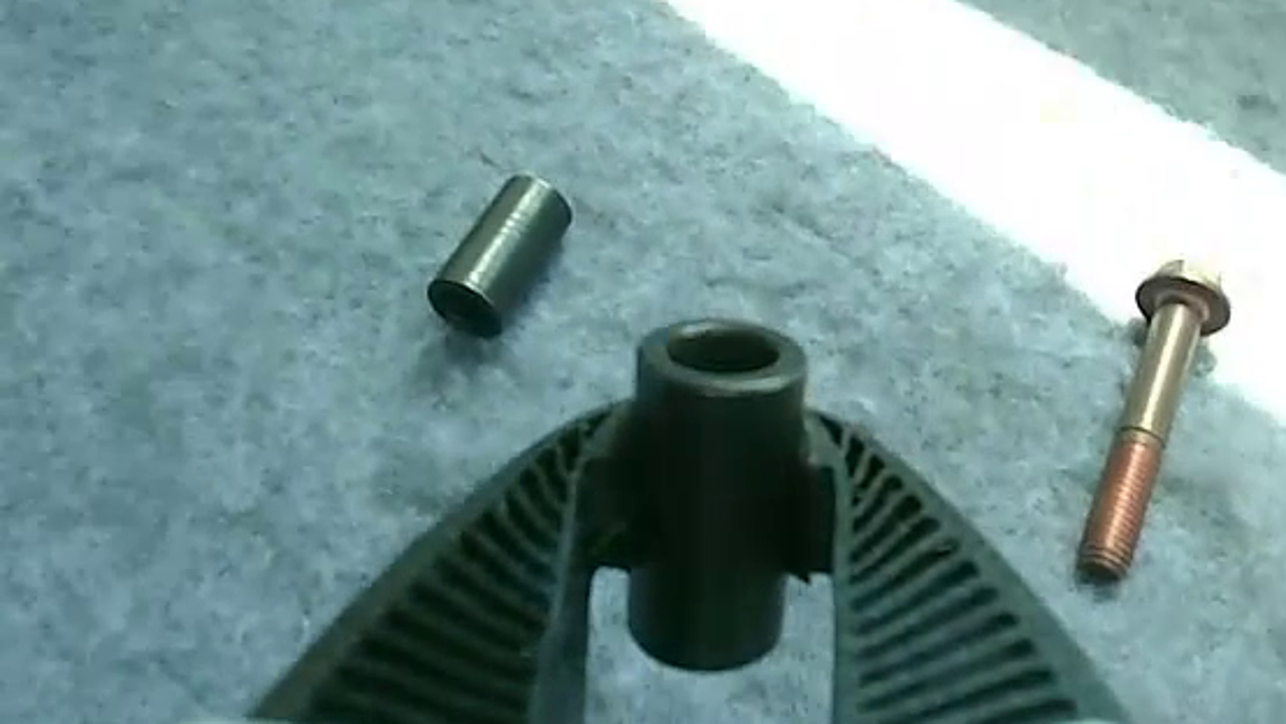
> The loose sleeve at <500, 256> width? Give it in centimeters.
1.7 cm
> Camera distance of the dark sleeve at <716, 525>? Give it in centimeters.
11.3 cm
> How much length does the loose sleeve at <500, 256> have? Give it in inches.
1.5 in
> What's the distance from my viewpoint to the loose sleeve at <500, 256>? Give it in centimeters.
22.3 cm
